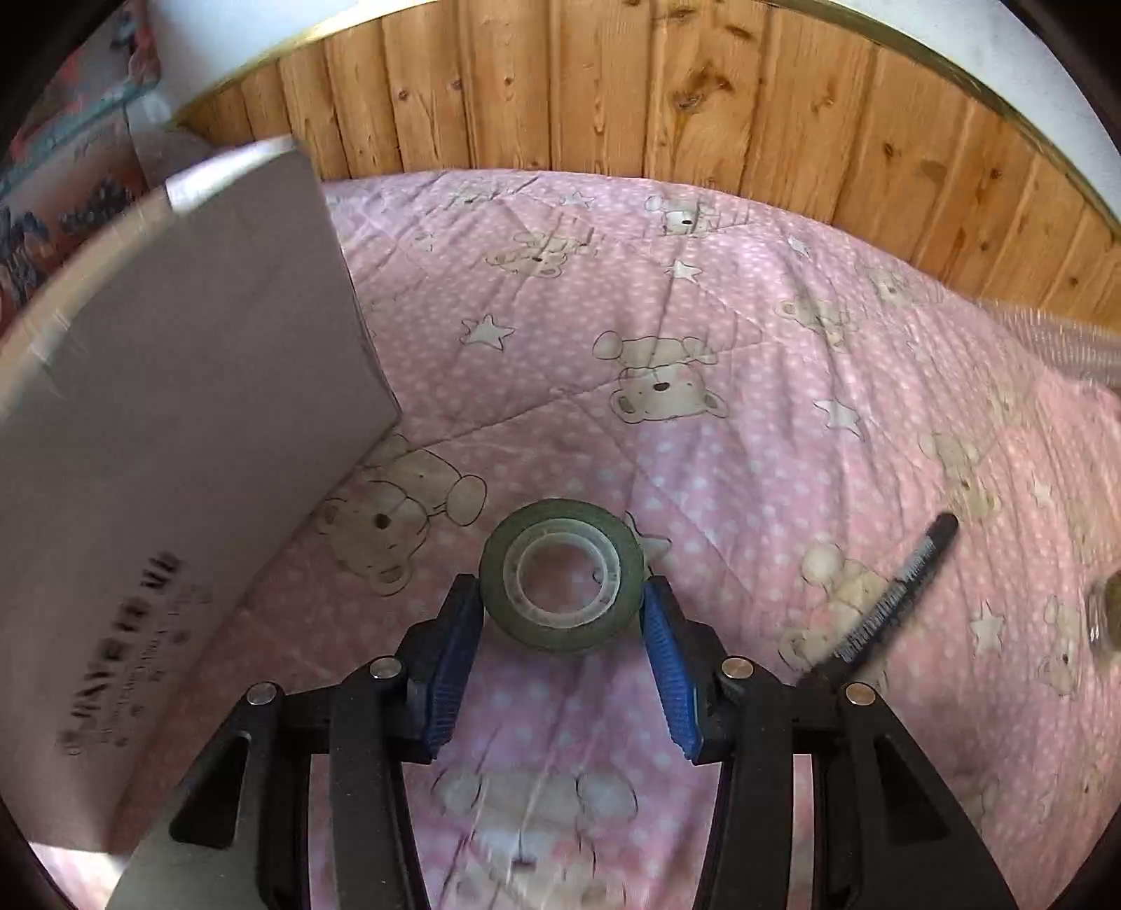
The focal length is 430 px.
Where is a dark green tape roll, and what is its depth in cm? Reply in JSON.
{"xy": [546, 523], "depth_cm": 12.9}
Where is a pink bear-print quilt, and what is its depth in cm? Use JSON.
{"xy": [776, 400], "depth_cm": 17.6}
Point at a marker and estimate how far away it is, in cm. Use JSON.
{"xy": [909, 582], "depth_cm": 11.7}
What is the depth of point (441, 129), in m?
0.328
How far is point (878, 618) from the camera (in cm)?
11.2
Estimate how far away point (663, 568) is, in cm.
13.5
